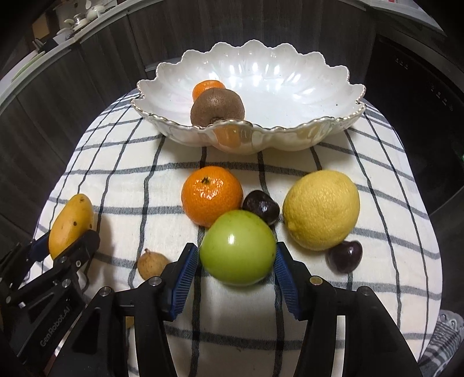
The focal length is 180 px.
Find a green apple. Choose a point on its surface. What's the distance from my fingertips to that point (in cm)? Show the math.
Where the fingertips would meet: at (236, 248), depth ≈ 12.9 cm
Green apple: at (239, 248), depth ≈ 9.4 cm
Forward = object depth − fingertip depth = 9.4 − 12.9 = -3.5 cm
Right of the fingertips ≈ 0.1 cm
Down from the fingertips ≈ -1.0 cm
Distance = √(forward² + right² + down²) = √((-3.5)² + 0.1² + (-1.0)²) = 3.6 cm
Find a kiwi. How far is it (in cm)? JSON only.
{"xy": [216, 103], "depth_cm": 15.0}
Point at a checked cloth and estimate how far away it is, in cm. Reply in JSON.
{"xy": [132, 173], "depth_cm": 18.3}
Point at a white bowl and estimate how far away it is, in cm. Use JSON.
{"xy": [297, 100], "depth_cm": 22.4}
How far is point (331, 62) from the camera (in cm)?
48.8
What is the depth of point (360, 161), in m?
0.171
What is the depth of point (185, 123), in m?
0.202
